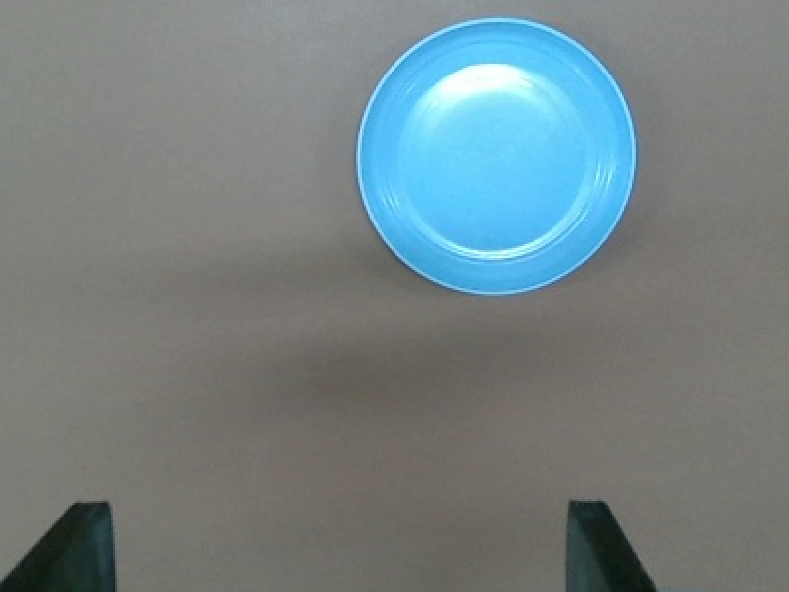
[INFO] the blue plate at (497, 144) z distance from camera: 22.1 in
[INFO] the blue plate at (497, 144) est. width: 7.7 in
